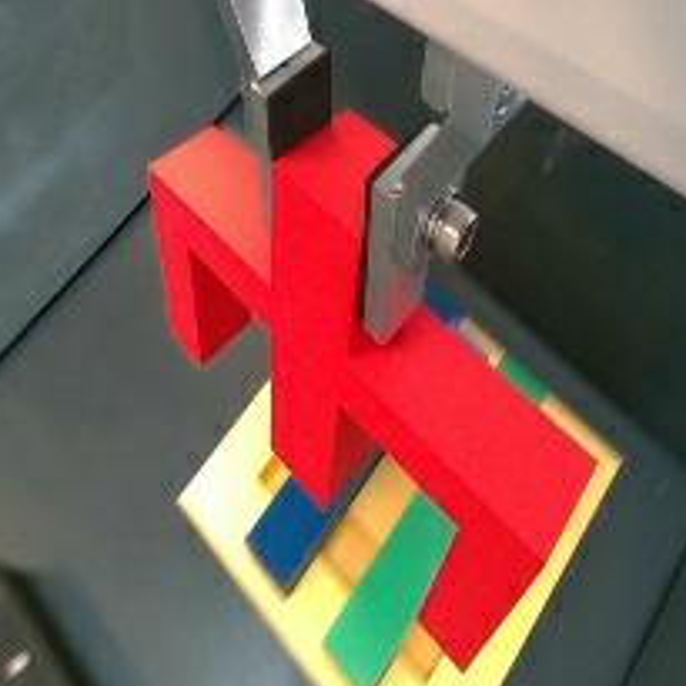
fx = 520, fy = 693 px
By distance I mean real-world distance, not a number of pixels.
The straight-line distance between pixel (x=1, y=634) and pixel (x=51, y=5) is 425 mm.
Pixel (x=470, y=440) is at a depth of 139 mm.
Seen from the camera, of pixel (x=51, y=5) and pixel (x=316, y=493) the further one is pixel (x=51, y=5).
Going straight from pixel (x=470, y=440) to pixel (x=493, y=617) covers 44 mm.
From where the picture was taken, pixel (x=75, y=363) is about 478 mm away.
